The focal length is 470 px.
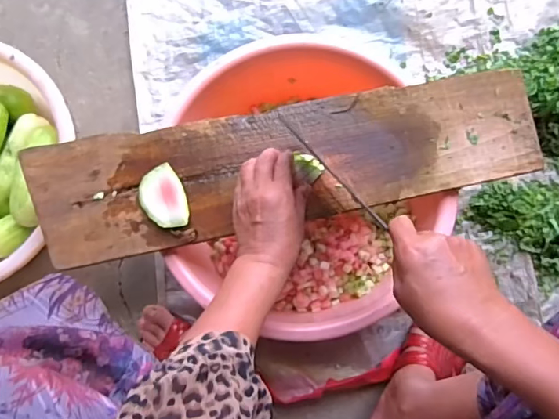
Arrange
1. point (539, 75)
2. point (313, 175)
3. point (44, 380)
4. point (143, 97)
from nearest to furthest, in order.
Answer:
point (44, 380), point (313, 175), point (539, 75), point (143, 97)

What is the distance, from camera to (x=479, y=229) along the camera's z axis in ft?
2.388

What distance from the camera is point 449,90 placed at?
589 mm

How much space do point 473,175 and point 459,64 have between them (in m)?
0.265

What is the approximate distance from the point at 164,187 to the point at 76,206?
0.408 ft

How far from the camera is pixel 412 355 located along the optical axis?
2.201 feet

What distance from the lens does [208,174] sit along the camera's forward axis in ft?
1.934

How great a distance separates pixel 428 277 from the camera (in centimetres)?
38.4

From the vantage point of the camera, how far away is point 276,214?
492mm

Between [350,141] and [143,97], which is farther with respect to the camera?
[143,97]

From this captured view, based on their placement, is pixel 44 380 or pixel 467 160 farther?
pixel 467 160

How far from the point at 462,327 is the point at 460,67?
1.695 feet

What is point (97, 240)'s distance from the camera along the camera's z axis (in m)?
0.588

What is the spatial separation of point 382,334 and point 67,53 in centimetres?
70.6

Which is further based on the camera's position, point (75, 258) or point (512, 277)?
point (512, 277)

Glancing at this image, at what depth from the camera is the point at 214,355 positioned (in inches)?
15.24

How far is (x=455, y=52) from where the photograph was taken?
0.758 m

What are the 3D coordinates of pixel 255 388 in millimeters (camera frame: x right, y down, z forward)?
(-20, 146, 381)

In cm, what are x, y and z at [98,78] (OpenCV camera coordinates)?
(-30.9, -22.3, 80.2)

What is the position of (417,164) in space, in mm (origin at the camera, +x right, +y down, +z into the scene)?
(167, -54, 579)

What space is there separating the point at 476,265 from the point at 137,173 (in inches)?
16.11

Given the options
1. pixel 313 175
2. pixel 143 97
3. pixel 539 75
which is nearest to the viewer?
pixel 313 175

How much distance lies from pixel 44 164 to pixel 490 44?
0.681 m
